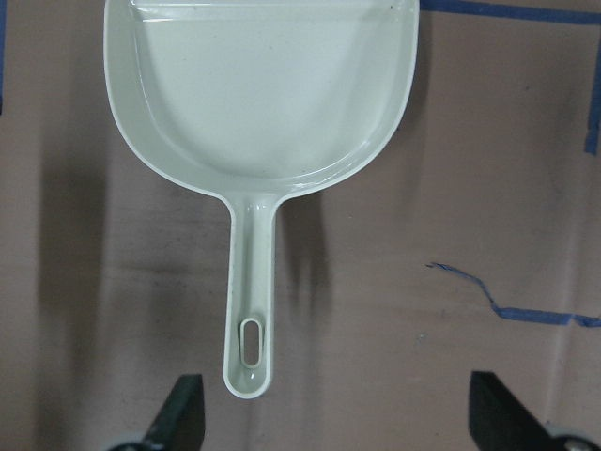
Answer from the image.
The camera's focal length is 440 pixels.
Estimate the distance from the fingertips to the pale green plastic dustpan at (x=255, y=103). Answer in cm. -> 25.1 cm
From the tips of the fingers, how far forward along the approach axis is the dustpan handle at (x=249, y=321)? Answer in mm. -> 131 mm
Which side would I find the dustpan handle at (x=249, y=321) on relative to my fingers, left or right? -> Left
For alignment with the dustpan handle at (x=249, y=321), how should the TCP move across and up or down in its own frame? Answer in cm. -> Left 4.8 cm, then down 2.2 cm
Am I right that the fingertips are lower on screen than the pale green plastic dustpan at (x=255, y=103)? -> Yes
